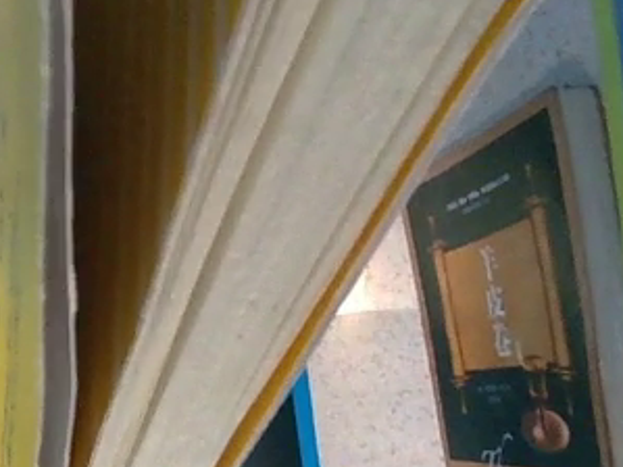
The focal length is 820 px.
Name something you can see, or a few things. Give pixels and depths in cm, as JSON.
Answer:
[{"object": "dark-covered book", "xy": [524, 357], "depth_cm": 35.2}]

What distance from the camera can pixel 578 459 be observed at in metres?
0.318

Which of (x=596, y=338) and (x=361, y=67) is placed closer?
(x=361, y=67)

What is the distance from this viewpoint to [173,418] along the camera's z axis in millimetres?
75

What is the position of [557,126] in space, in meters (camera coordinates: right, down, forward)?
(0.093, -0.041, 0.321)

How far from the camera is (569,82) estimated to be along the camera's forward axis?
34.0cm

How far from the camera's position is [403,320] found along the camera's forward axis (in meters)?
0.486

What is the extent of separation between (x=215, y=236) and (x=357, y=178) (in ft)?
0.038

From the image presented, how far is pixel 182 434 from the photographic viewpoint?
3.05 inches

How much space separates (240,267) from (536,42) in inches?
12.57

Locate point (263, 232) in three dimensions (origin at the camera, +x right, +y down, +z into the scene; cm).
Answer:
(-0.4, 0.0, 6.3)

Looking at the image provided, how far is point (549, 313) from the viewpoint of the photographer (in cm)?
33.4

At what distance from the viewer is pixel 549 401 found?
0.335m

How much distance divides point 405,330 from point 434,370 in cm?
5.9

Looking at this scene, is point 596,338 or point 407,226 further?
point 407,226

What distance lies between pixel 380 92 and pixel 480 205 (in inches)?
12.78

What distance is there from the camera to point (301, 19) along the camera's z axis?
5.3 cm

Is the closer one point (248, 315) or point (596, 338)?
point (248, 315)
